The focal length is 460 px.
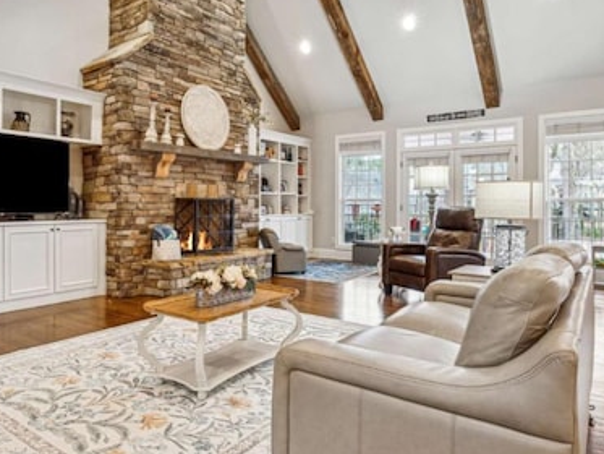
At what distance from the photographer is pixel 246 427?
232 centimetres

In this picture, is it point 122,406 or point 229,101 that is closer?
point 122,406

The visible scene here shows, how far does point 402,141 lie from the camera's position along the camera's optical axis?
325 inches

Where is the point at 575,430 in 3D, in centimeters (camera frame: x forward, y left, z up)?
(125, -67, -50)

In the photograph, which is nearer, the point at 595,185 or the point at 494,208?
the point at 494,208

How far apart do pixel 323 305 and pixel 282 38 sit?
4830mm

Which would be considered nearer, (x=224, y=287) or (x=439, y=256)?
(x=224, y=287)

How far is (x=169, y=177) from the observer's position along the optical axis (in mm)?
5495

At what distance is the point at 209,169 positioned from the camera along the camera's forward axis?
609cm

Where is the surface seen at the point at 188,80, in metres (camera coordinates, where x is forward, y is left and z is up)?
(5.62, 1.46, 1.87)

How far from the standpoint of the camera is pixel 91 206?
5214mm

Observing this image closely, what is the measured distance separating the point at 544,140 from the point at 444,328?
568cm

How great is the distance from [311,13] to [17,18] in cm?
416

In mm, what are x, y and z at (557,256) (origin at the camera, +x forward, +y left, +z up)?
(2037, -1053, -116)

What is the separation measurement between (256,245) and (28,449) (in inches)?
196

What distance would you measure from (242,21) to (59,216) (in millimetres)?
3742

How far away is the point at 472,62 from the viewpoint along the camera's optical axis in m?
7.05

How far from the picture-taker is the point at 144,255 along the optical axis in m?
5.19

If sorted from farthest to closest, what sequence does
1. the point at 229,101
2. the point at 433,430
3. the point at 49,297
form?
the point at 229,101, the point at 49,297, the point at 433,430

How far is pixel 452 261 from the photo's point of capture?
4971 mm

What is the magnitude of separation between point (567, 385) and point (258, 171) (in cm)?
616

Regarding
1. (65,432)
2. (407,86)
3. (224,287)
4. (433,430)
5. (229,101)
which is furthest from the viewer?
(407,86)

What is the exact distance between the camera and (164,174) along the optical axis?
532 cm
